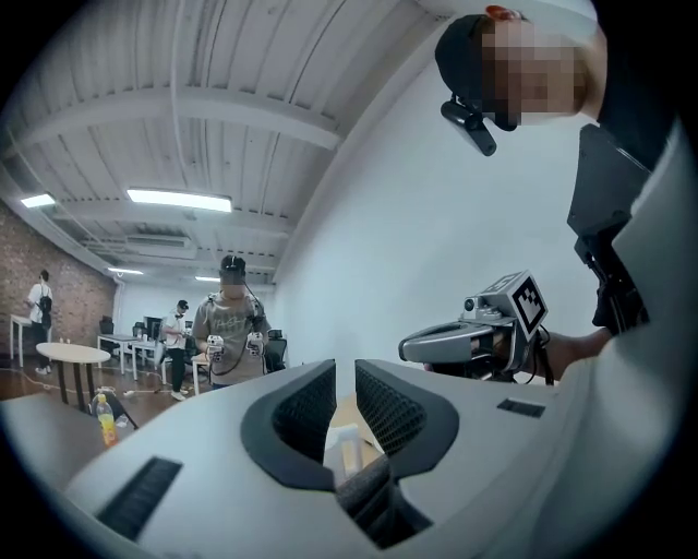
Question: depth of the point at <223, 223>
Roughly is fine. Write numbers in words.
Answer: Two hundred thirteen centimetres

Question: Find the distance between the point at <341, 355> and the camera. Roughly is fine. Write numbers in words.
Answer: One hundred twenty-eight centimetres

Question: Report the point-to-point distance between the point at <223, 223> and the point at <237, 235>. Roughly is fine. Write numbers in words.
Answer: Eighty-three centimetres

Question: Depth ordering question: the point at <237, 235> in front of the point at <328, 260> relative to the camera?
Answer: No

Question: Report the point-to-point distance between the point at <328, 260> and the point at <341, 355>. Roughly is fine. Write numbers in words.
Answer: Eighty-eight centimetres

